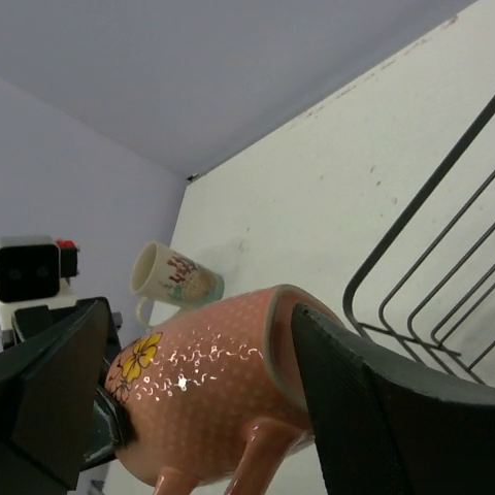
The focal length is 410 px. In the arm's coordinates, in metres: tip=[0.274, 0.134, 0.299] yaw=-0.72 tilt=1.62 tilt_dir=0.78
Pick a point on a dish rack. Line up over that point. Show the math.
Dish rack: pixel (455, 320)
Spot straight below the gripper: (228, 315)
Error right in the picture ≈ -0.017 m, ignoring height (the point only appears right of the landing spot because of the viewpoint)
Error up in the picture ≈ 0.114 m
Picture right, in the arm's axes = (cos(yaw), sin(yaw)) = (cos(-0.72), sin(-0.72)) = (0.752, -0.659)
Picture up, in the arm's axes = (-sin(yaw), cos(yaw)) = (0.659, 0.752)
Move = error right × picture right + error up × picture up = -0.017 × (0.752, -0.659) + 0.114 × (0.659, 0.752) = (0.062, 0.097) m
Target = tip + move = (0.274, 0.134) + (0.062, 0.097) = (0.336, 0.231) m
Length of the move = √(0.062² + 0.097²) = 0.115 m
Lined up already (within 0.02 m)? 0.115 ≥ 0.02, so no
